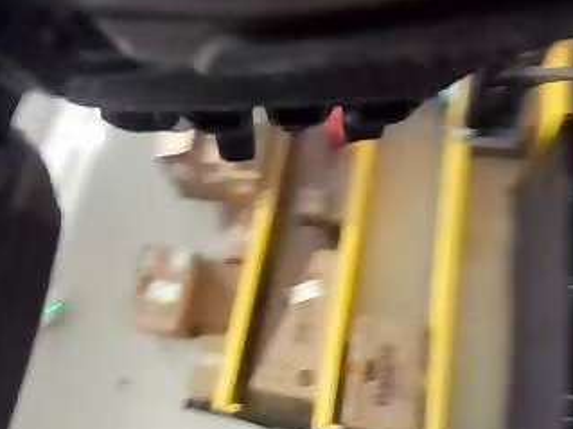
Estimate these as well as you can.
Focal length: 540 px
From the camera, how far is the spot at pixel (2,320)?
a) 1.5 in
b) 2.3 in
b)
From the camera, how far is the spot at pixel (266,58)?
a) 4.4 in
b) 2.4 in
b)
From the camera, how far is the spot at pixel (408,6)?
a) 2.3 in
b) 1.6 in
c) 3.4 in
a)
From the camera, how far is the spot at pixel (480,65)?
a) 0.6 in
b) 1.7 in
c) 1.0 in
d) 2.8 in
d)
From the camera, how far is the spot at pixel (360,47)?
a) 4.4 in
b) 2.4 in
b)
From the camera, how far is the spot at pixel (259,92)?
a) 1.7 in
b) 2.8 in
b)
